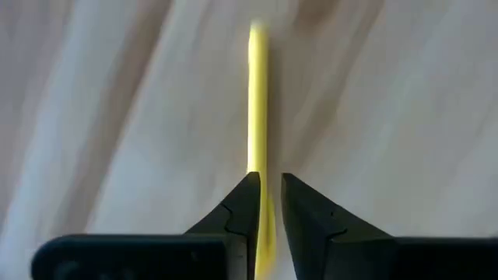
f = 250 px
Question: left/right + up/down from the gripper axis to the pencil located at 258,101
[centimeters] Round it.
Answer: 1 cm to the left, then 3 cm up

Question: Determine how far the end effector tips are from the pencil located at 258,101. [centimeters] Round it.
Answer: around 4 cm

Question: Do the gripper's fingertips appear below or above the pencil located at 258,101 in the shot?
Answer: below

